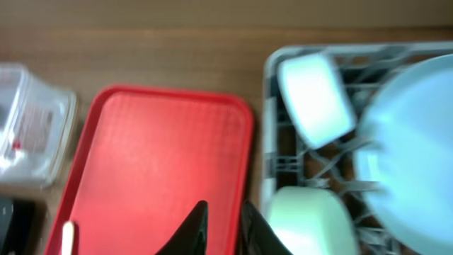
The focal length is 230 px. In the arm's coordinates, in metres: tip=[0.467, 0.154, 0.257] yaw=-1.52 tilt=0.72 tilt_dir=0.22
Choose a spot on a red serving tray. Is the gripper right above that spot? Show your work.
Red serving tray: pixel (161, 159)
Going straight down, the gripper lands at: (249, 198)
Gap right in the picture ~ -0.147 m
Gap up in the picture ~ 0.060 m
Picture right, in the arm's axes = (cos(yaw), sin(yaw)) = (cos(-1.52), sin(-1.52)) = (0.051, -0.999)
Picture up, in the arm's axes = (-sin(yaw), cos(yaw)) = (0.999, 0.051)
Move = gap right * picture right + gap up * picture up = -0.147 * (0.051, -0.999) + 0.060 * (0.999, 0.051) = (0.052, 0.150) m
Target = tip + move = (0.467, 0.154) + (0.052, 0.150) = (0.519, 0.304) m
Distance to move = sqrt(0.052**2 + 0.150**2) = 0.159 m
Lined up (within 0.02 m)? 0.159 >= 0.02, so no
